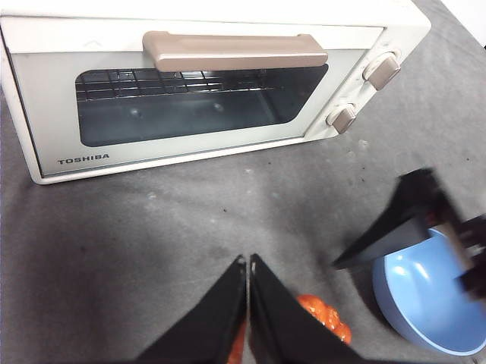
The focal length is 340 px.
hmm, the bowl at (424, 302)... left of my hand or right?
Right.

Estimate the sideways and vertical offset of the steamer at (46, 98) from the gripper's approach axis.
Left by 5.4 in, up by 1.7 in.

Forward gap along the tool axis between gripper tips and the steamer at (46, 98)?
5.3 in.

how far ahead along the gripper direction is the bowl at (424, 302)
9.0 in.

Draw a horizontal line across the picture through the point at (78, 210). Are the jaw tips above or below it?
Below.

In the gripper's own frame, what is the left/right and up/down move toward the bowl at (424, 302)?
Right by 8.1 in, down by 8.1 in.

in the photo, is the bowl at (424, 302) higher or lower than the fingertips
Lower.

